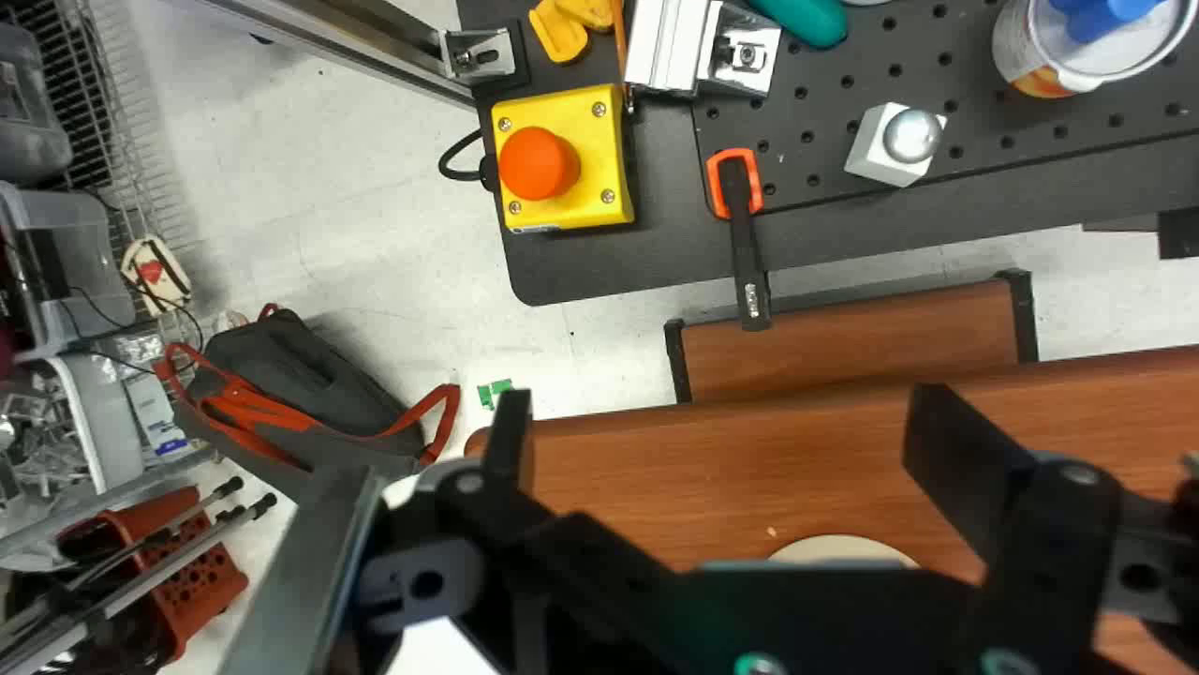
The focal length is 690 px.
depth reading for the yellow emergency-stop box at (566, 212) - 42 cm
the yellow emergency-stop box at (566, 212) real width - 7 cm
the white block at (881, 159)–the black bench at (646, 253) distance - 16 cm
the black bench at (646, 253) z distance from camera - 46 cm
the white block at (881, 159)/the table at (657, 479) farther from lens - The table
